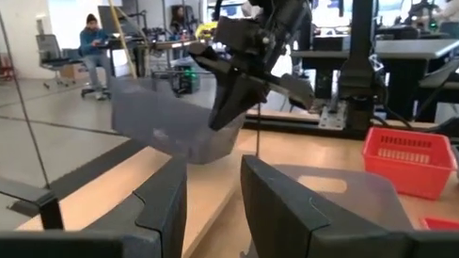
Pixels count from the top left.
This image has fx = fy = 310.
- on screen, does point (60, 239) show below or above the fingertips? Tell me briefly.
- Point (60, 239) appears below the fingertips in the photo.
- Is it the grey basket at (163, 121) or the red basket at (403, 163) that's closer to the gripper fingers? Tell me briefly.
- That would be the grey basket.
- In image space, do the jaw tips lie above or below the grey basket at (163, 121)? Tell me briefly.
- The jaw tips appear below the grey basket at (163, 121) in the shot.
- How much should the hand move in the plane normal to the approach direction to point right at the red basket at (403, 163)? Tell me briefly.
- It's 30.4 cm to the right and 15.2 cm down.
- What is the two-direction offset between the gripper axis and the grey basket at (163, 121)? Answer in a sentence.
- It's 4.3 cm to the left and 9.2 cm down in the gripper's frame.
